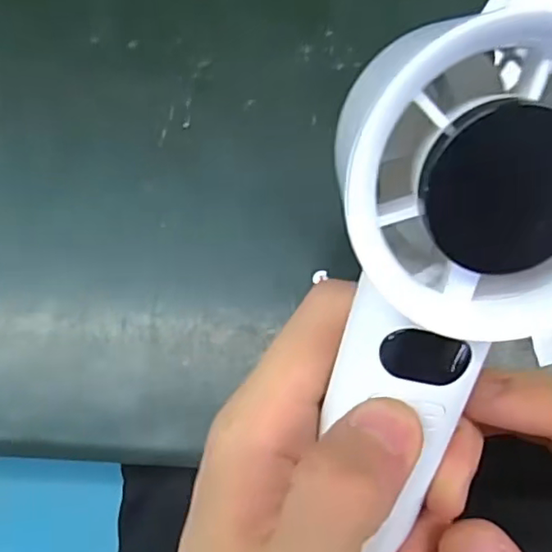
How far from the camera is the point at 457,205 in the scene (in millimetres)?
112

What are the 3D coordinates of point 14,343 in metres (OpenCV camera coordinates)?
(-0.095, 0.027, 0.222)

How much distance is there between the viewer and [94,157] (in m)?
0.23

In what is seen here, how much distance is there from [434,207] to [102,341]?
147 mm

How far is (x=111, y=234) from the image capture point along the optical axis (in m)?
0.23

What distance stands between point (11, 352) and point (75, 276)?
0.04 meters

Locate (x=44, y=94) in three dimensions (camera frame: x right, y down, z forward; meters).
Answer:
(-0.086, -0.064, 0.240)

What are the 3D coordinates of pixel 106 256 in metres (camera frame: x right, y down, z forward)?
(-0.062, -0.005, 0.227)

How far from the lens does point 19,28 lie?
24.6cm

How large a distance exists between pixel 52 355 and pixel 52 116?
89 mm

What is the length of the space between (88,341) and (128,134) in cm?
7.8

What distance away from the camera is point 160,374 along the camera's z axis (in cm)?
21.6

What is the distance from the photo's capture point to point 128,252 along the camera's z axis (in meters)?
0.23

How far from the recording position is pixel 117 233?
9.00 inches

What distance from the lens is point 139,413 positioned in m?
0.21

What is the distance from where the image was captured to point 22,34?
0.25 metres
